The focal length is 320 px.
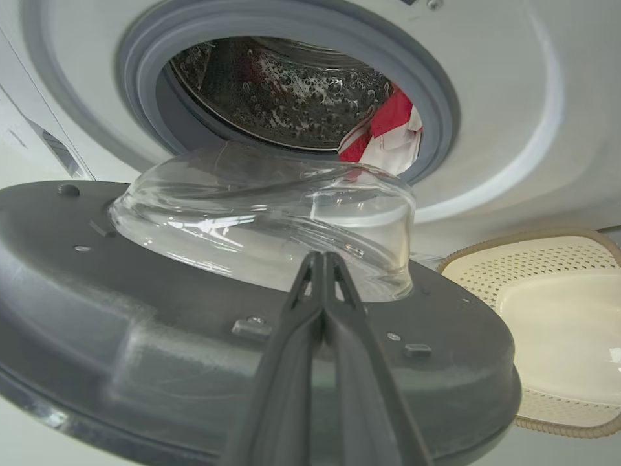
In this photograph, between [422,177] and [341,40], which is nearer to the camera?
[341,40]

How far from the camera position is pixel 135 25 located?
239 millimetres

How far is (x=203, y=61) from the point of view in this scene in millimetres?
428

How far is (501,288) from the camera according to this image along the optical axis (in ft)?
1.541

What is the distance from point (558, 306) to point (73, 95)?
648 mm

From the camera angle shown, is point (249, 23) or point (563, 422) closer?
point (249, 23)

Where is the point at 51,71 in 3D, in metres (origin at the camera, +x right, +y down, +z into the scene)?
(-0.230, -0.143, 0.285)

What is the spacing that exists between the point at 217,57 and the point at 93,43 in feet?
0.753

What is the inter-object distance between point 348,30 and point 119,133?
0.292 metres

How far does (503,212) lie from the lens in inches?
13.88

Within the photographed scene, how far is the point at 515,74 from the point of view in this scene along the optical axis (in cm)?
20.4

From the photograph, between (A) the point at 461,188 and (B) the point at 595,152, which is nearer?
(B) the point at 595,152

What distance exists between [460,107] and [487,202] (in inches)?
5.58

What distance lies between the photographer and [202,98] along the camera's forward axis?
1.390ft

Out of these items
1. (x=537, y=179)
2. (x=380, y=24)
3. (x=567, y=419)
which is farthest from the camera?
(x=567, y=419)

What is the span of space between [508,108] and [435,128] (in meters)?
0.053

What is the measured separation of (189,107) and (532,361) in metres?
0.596

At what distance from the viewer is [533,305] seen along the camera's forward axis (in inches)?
18.61

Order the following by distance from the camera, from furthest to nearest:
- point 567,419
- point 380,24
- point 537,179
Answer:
point 567,419, point 537,179, point 380,24

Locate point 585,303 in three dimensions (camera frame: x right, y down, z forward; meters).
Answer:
(0.368, 0.093, 0.409)

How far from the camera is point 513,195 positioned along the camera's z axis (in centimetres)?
31.9

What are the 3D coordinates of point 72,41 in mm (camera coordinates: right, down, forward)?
(-188, -152, 255)

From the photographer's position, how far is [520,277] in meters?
0.430
